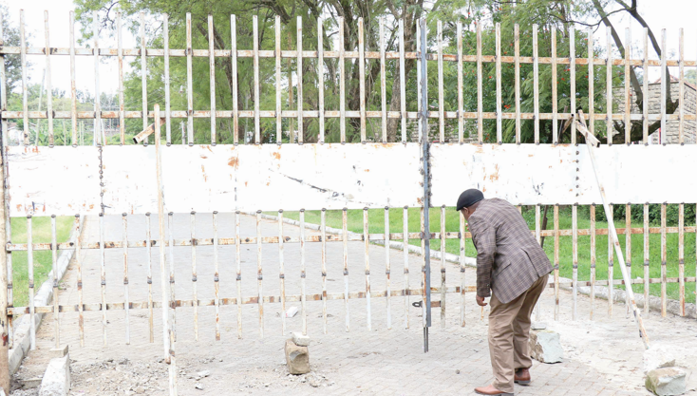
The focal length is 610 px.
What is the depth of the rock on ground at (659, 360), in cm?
477.0
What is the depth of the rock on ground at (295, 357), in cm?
508.6
